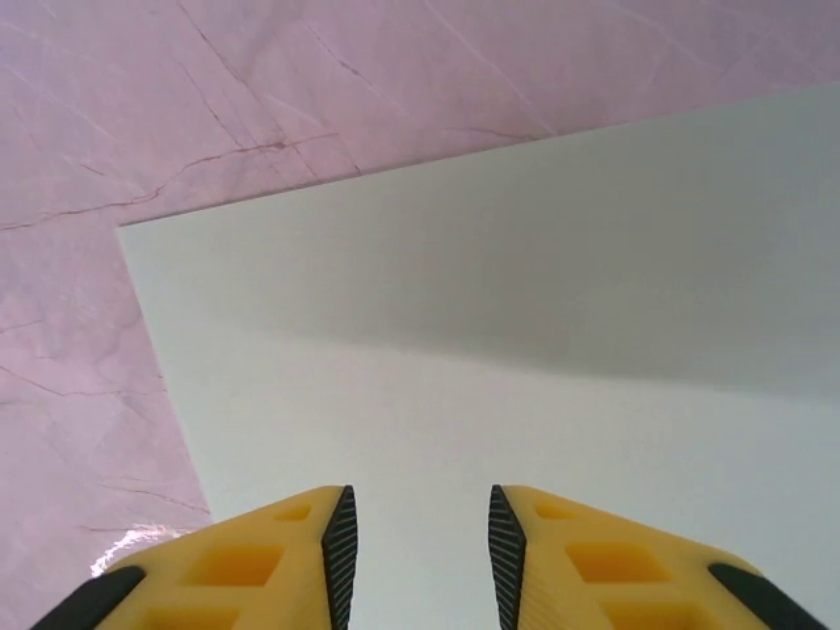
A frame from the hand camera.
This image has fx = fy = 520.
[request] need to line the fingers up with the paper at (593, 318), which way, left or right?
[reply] right
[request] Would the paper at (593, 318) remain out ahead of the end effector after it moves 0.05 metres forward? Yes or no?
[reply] no
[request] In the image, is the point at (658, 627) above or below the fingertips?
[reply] below
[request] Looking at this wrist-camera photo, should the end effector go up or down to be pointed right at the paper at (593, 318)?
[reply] up
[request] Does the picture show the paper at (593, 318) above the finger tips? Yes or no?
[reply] yes
